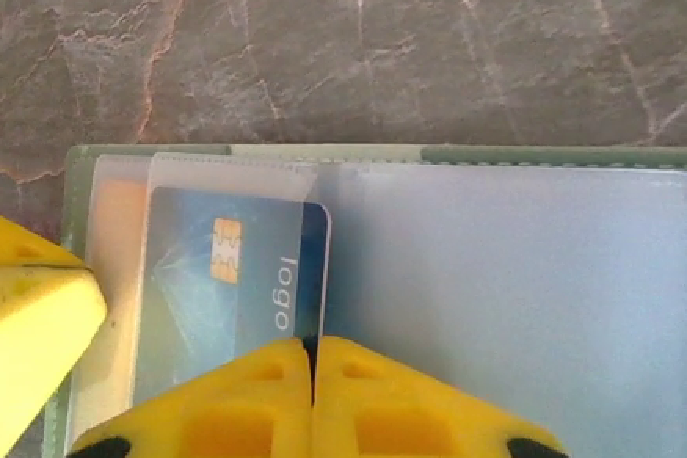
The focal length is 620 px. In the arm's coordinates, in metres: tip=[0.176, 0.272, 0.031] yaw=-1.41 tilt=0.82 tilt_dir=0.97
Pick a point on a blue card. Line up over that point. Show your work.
Blue card: at (229, 297)
Spot straight below the gripper: (379, 347)
Gap right in the image ≈ -0.024 m
Gap up in the image ≈ 0.007 m
Image right, in the arm's axes = (cos(yaw), sin(yaw)) = (cos(-1.41), sin(-1.41)) = (0.160, -0.987)
Image up, in the arm's axes = (-sin(yaw), cos(yaw)) = (0.987, 0.160)
Move = gap right × image right + gap up × image up = -0.024 × (0.160, -0.987) + 0.007 × (0.987, 0.160) = (0.003, 0.025) m
Target = tip + move = (0.176, 0.272) + (0.003, 0.025) = (0.179, 0.297) m
Distance to move = √(0.003² + 0.025²) = 0.025 m
Lined up already (within 0.02 m)? 0.025 ≥ 0.02, so no
